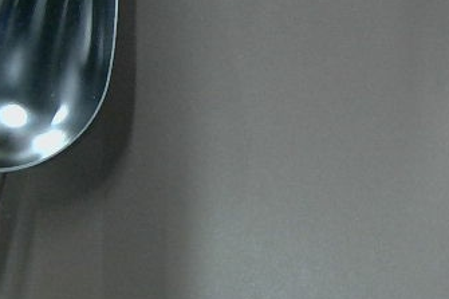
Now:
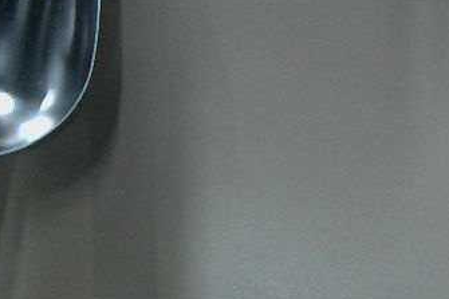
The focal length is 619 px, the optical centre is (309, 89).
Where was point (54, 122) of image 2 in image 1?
[68, 136]
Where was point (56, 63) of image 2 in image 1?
[71, 75]
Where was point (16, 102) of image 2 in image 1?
[29, 114]
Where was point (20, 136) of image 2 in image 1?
[33, 150]
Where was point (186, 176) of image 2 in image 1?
[199, 190]
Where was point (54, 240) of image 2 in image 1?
[64, 253]
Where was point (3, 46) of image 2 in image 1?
[17, 57]
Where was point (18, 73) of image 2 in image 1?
[31, 84]
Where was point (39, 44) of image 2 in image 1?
[54, 57]
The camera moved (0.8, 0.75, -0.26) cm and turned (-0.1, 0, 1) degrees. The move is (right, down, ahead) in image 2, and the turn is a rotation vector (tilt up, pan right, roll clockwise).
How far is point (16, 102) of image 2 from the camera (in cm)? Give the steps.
In image 1: (29, 114)
Lens distortion: small
Without the rotation = (29, 114) rotated by (0.1, 0, -1) degrees = (29, 118)
Shift in y = 118 - 102 = 16 px
Pixels from centre = 118 - 89 = 29 px
Depth = (focal length × move down - pixels from centre × move ahead) / shift = (619 × 0.75 - 29 × (-0.26)) / 16 = (464.25 - (-7.54)) / 16 = 471.79 / 16 = 29.5 cm
